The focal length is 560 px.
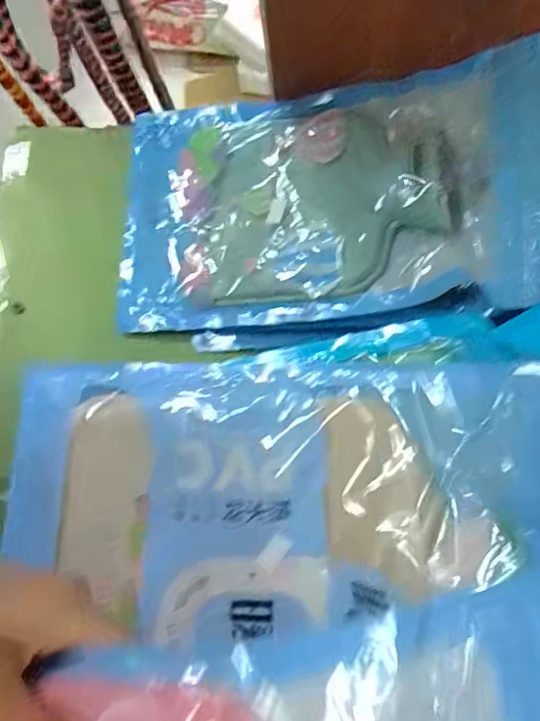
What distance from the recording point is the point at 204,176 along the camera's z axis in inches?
17.28

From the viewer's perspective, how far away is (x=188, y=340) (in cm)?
43.9

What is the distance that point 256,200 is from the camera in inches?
16.66

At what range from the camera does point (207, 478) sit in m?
0.357

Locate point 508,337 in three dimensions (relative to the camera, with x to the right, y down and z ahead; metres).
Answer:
(0.137, -0.013, 0.314)

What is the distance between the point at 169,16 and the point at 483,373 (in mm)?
1313

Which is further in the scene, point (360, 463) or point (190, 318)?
point (190, 318)

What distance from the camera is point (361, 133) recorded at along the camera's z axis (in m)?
0.401

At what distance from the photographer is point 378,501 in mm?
320

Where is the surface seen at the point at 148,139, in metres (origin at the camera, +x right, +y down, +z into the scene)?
(-0.100, -0.182, 0.459)

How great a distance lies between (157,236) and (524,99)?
0.915ft

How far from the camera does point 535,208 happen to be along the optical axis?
1.096ft

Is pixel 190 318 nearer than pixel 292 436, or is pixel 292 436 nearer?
pixel 292 436

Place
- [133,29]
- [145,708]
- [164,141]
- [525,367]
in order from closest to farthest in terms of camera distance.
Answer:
[145,708]
[525,367]
[164,141]
[133,29]

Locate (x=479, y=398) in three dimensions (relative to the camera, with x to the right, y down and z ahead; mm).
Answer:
(117, 21, 308)

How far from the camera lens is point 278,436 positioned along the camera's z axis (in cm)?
34.9

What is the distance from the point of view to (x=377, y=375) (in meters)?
0.341

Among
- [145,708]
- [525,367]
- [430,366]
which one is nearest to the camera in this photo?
[145,708]

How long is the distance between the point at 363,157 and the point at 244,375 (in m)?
0.181

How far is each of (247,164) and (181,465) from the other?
9.08 inches

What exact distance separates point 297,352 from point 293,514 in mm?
99

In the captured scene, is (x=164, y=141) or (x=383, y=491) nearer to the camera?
(x=383, y=491)

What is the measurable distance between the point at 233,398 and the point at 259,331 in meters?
0.067
